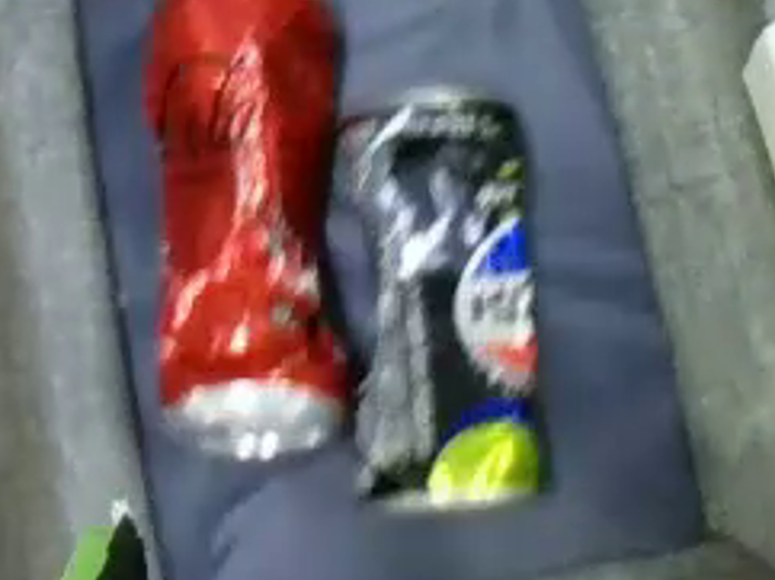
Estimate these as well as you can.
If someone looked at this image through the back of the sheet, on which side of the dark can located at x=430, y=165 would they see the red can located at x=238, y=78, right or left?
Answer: right
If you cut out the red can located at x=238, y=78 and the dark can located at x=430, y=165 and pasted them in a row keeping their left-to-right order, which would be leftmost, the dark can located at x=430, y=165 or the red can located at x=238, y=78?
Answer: the red can
